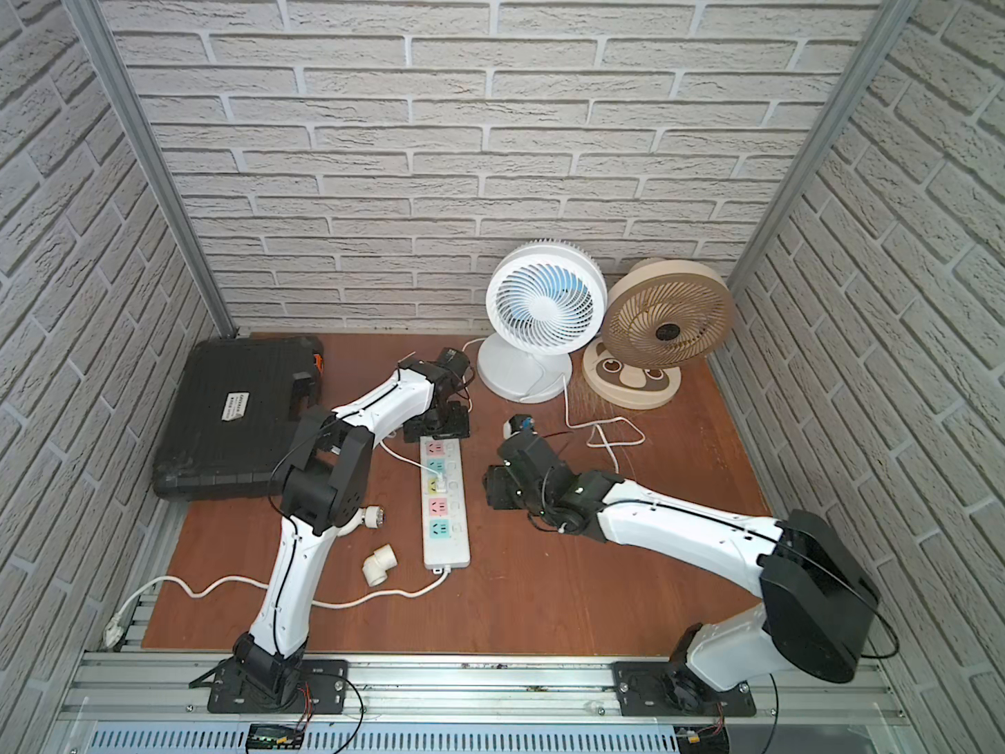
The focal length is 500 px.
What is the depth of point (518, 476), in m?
0.674
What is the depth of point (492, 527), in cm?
92.0
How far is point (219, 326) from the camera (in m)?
1.224
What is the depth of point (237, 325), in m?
1.261
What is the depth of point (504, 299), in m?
0.943
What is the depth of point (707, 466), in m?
1.008
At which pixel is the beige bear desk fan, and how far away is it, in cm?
(661, 318), 92.2 cm
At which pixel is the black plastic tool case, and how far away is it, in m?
(241, 411), 0.983 m
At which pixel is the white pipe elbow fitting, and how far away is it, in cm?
(377, 567), 84.4 cm
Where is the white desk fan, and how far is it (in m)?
(545, 298), 0.908 m
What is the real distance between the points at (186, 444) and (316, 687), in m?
0.487
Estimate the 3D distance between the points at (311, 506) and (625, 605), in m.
0.568
